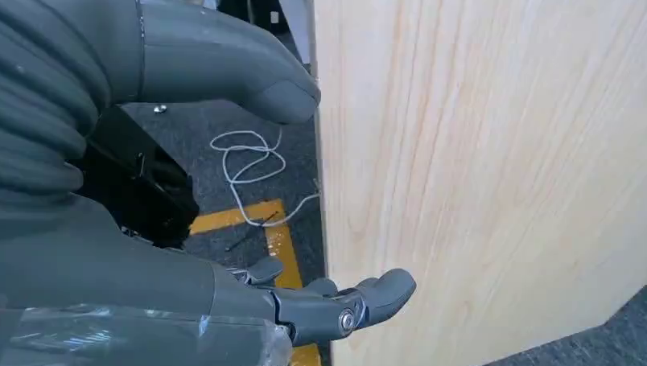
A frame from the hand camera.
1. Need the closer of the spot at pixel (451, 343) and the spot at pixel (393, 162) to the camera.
The spot at pixel (393, 162).
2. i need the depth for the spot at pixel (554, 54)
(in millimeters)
Roughly 234 mm.
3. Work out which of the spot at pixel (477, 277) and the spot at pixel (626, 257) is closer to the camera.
The spot at pixel (477, 277).
